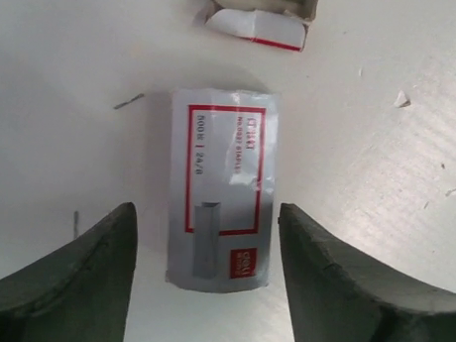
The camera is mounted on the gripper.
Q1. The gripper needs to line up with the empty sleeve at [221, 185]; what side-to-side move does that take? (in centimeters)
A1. For the empty sleeve at [221, 185]: 0.5 cm right.

